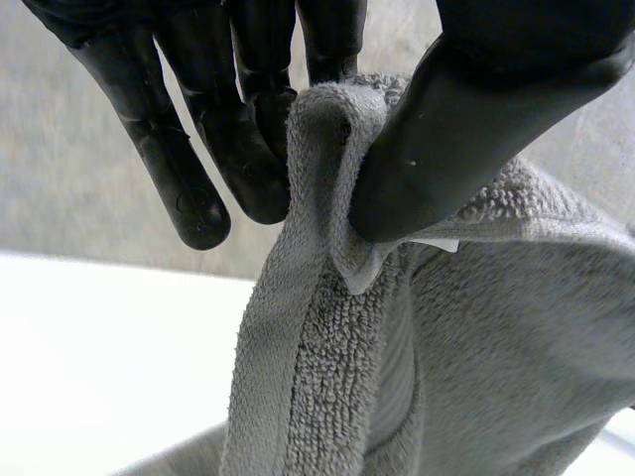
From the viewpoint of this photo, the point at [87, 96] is 0.559 metres away.
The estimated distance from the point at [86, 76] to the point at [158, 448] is 0.523 metres.
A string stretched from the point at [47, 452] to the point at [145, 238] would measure 0.453 metres.
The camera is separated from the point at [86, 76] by 0.553 metres.
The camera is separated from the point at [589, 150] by 1.265 metres.
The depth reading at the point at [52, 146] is 0.552 metres.
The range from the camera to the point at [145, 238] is 0.656 metres.
